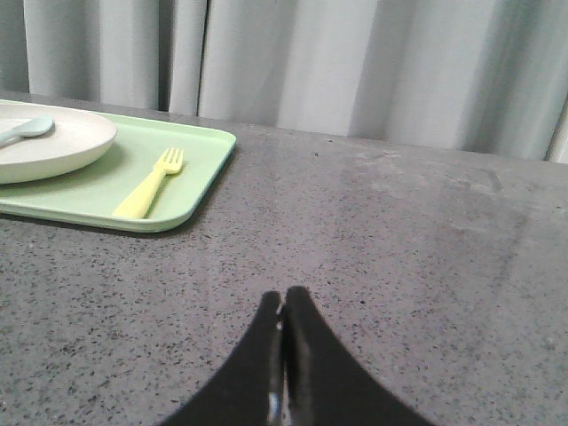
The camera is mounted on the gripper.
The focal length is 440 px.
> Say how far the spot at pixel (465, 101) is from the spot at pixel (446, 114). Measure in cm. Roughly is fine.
Roughly 3 cm in a straight line.
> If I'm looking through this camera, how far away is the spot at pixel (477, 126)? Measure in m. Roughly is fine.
It's roughly 0.65 m from the lens.
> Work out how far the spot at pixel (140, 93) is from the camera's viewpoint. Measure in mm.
Close to 659 mm.
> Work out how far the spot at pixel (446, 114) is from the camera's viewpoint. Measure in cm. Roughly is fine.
64 cm or so.
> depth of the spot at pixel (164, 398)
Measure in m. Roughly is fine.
Approximately 0.19 m.
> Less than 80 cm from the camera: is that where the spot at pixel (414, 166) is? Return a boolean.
true
